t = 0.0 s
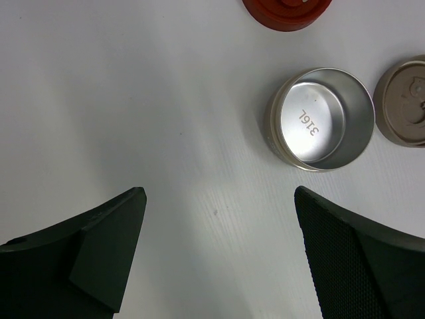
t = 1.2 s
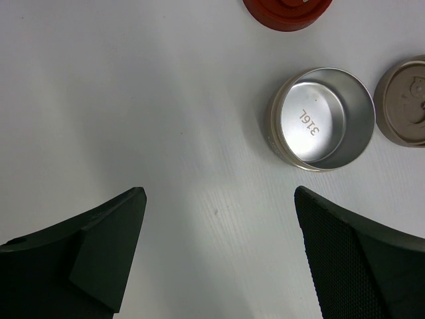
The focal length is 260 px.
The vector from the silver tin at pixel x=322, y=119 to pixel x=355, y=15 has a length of 0.138 m.
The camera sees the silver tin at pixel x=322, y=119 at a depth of 0.323 m.
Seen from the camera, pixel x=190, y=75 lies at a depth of 0.305 m.
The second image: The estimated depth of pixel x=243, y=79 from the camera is 0.313 m.
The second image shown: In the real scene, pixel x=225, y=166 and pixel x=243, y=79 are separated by 0.107 m, point to point.
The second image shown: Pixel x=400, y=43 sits 0.331 m from the camera.
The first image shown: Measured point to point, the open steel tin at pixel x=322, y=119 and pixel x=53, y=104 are 0.317 m apart.
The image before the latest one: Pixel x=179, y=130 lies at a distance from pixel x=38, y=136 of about 0.158 m.
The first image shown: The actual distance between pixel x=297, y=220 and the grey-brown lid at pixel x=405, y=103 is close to 0.207 m.
